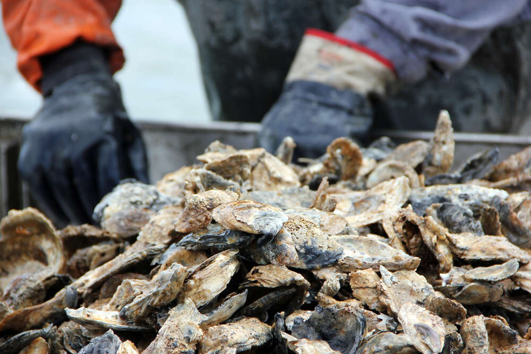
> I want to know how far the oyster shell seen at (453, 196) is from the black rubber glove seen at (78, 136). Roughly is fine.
516 mm
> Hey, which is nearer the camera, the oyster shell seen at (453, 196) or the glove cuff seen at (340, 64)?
The oyster shell
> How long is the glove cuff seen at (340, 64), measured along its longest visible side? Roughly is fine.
134 mm
